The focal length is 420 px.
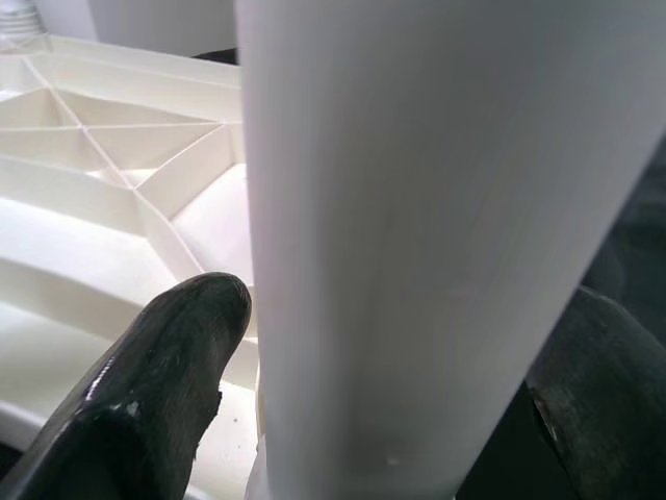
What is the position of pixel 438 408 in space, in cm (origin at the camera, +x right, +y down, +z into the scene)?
(1.5, 2.4, 6.1)

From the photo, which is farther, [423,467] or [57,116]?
[57,116]

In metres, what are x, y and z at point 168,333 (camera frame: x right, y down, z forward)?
(-0.026, 0.014, 0.067)

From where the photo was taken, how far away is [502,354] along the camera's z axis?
0.200 feet

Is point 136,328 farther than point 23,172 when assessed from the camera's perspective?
No

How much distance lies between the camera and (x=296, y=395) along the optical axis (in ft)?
0.216

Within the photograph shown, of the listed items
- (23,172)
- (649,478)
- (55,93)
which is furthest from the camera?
(55,93)

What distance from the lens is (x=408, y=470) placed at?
6.6cm

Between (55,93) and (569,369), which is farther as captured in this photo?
(55,93)

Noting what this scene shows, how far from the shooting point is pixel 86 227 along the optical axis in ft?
0.700

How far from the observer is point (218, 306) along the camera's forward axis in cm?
8.0

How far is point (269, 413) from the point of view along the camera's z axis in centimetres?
7.7

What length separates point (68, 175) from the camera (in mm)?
207

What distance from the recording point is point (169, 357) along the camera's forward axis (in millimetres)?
64

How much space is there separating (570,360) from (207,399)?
61 millimetres

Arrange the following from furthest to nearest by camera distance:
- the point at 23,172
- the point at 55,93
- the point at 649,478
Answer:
the point at 55,93 → the point at 23,172 → the point at 649,478

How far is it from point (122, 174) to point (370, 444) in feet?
0.777

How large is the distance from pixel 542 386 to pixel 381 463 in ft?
0.102

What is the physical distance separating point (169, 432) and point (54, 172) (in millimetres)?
194

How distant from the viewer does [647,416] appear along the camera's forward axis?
60 millimetres

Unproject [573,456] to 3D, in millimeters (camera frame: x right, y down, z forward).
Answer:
(39, 34, 67)

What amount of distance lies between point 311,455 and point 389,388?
2.2 centimetres
